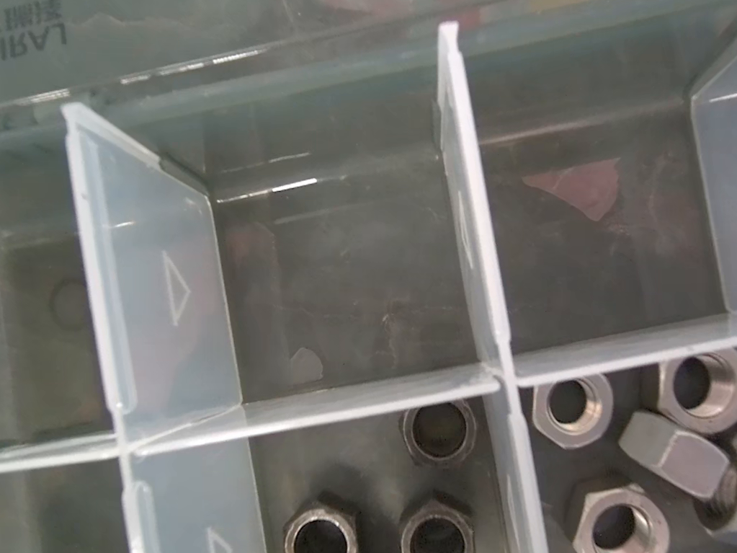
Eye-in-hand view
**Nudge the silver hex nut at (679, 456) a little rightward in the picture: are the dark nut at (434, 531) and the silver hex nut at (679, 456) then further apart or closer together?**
further apart

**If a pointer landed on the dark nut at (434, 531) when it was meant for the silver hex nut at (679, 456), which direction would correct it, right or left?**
right

